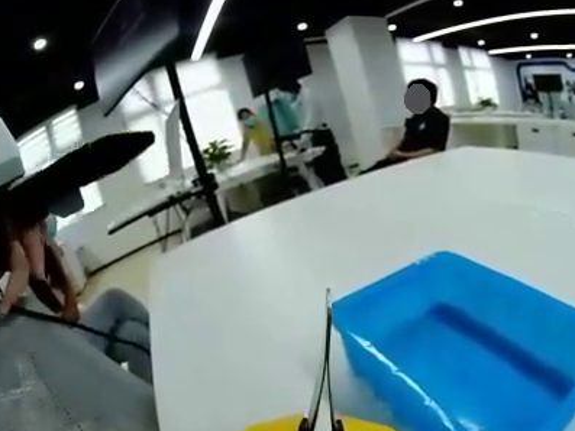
### How far does the camera sit from the blue container at <474, 363>, in cm? Roughly is fine. Return JSON.
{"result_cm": 17}

### In terms of distance to the camera, which is greater: point <259, 204> or point <426, 307>? Return JSON.
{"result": "point <259, 204>"}

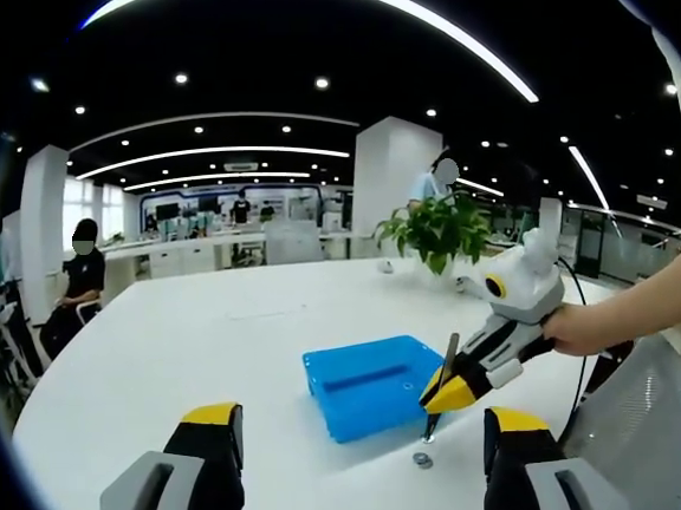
### How far does the camera sit from the white table at <188, 348>, in cm? Roughly is fine. Return JSON.
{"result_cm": 38}

### In terms of distance to the camera, which is greater: the tweezers at <443, 377> or the blue container at <358, 388>? Return JSON.
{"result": "blue container"}

